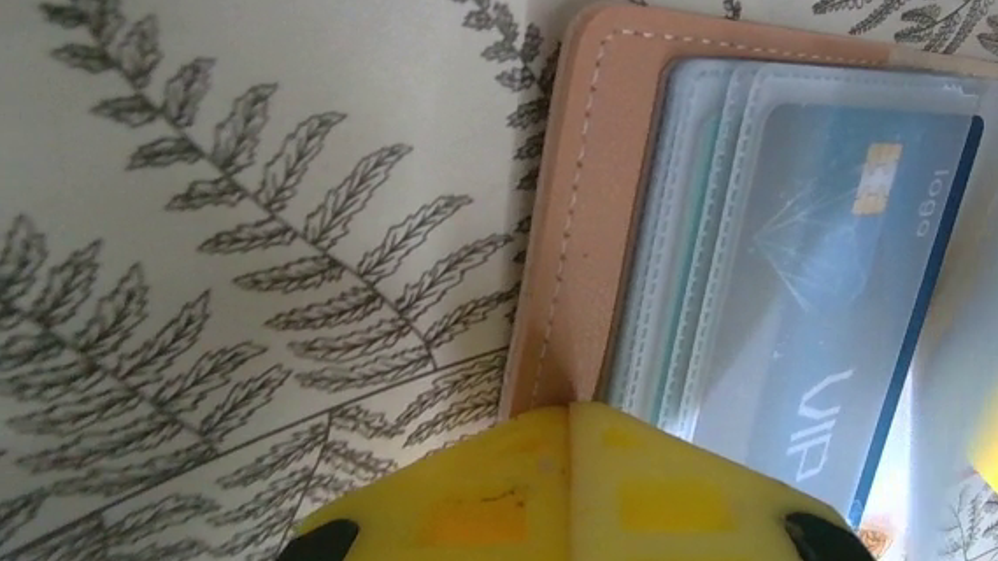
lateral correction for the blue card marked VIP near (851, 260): Right
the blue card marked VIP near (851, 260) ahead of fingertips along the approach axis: 1.2 inches
